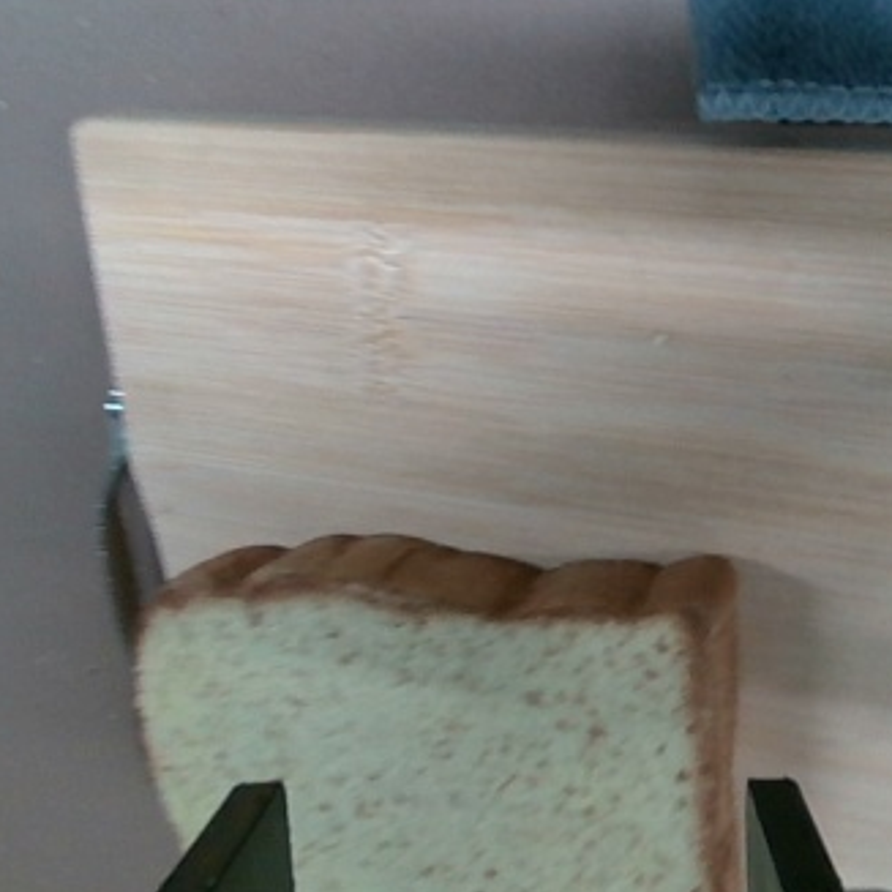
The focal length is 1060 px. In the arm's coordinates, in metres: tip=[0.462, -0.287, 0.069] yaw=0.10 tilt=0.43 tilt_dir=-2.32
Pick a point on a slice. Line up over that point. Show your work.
Slice: pixel (492, 735)
Going straight down, the gripper lands at: (604, 655)
Error right in the image ≈ -0.025 m
Error up in the image ≈ -0.026 m
Image right, in the arm's axes = (cos(yaw), sin(yaw)) = (cos(0.10), sin(0.10)) = (0.995, 0.100)
Image up, in the arm's axes = (-sin(yaw), cos(yaw)) = (-0.100, 0.995)
Move = error right × image right + error up × image up = -0.025 × (0.995, 0.100) + (-0.026) × (-0.100, 0.995) = (-0.022, -0.028) m
New position = tip + move = (0.462, -0.287) + (-0.022, -0.028) = (0.440, -0.315) m
Length of the move = √((-0.022)² + (-0.028)²) = 0.036 m
Lined up already (within 0.02 m)? 0.036 ≥ 0.02, so no
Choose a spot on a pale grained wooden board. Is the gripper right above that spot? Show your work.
Pale grained wooden board: pixel (546, 347)
Going straight down, the gripper lands at: (604, 655)
Error right in the image ≈ -0.016 m
Error up in the image ≈ 0.056 m
Image right, in the arm's axes = (cos(yaw), sin(yaw)) = (cos(0.10), sin(0.10)) = (0.995, 0.100)
Image up, in the arm's axes = (-sin(yaw), cos(yaw)) = (-0.100, 0.995)
Move = error right × image right + error up × image up = -0.016 × (0.995, 0.100) + 0.056 × (-0.100, 0.995) = (-0.022, 0.054) m
New position = tip + move = (0.462, -0.287) + (-0.022, 0.054) = (0.440, -0.233) m
Length of the move = √((-0.022)² + 0.054²) = 0.058 m
Lined up (within 0.02 m)? 0.058 ≥ 0.02, so no
